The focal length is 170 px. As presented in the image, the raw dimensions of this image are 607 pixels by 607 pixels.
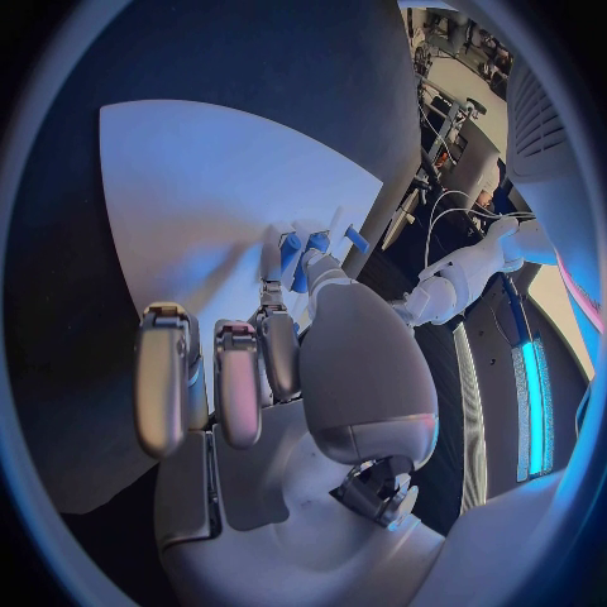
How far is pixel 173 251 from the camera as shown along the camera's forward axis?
8.3cm

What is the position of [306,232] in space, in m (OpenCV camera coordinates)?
(0.008, -0.054, 0.156)

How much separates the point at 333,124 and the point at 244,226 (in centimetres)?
10.4

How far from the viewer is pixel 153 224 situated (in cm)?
6.5

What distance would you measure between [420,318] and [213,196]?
403mm

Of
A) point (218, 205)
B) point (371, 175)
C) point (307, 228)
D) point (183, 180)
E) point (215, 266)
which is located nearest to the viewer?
point (183, 180)

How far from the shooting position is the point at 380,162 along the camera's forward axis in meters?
0.224

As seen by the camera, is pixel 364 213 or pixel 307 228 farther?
pixel 364 213

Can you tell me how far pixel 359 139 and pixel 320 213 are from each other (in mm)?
86

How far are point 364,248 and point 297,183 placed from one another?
160mm

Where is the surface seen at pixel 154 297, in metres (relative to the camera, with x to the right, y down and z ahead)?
(-0.093, -0.003, 0.087)

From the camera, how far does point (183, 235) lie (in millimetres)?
84

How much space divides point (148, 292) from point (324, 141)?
16.1cm

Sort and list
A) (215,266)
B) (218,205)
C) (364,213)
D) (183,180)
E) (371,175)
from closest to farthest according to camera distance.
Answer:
(183,180) < (218,205) < (215,266) < (371,175) < (364,213)

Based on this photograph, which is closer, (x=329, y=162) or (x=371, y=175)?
(x=329, y=162)

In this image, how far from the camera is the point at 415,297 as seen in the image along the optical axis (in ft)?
1.057

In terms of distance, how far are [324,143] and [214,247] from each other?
0.373ft

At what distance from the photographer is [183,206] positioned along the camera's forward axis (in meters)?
0.074

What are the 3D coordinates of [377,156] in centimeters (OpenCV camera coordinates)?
(11.9, -17.8, 20.5)

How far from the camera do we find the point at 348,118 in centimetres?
11.9

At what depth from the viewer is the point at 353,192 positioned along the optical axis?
215 millimetres

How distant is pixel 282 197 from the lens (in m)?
0.128

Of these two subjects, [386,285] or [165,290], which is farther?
[386,285]
